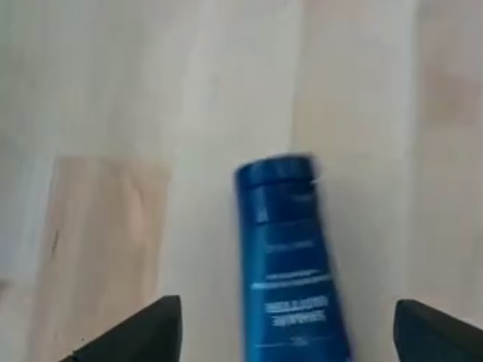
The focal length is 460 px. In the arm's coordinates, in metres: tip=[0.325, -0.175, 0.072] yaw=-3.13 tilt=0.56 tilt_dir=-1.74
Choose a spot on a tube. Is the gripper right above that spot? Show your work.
Tube: pixel (297, 311)
Going straight down, the gripper lands at: (260, 322)
Offset right in the image ≈ 0.012 m
Offset up in the image ≈ 0.004 m
Image right, in the arm's axes = (cos(yaw), sin(yaw)) = (cos(-3.13), sin(-3.13)) = (-1.000, -0.012)
Image up, in the arm's axes = (-sin(yaw), cos(yaw)) = (0.012, -1.000)
Move = offset right × image right + offset up × image up = 0.012 × (-1.000, -0.012) + 0.004 × (0.012, -1.000) = (-0.012, -0.004) m
Target = tip + move = (0.325, -0.175) + (-0.012, -0.004) = (0.313, -0.179) m
Distance to move = √((-0.012)² + (-0.004)²) = 0.013 m
Lined up (within 0.02 m)? 0.013 < 0.02, so yes
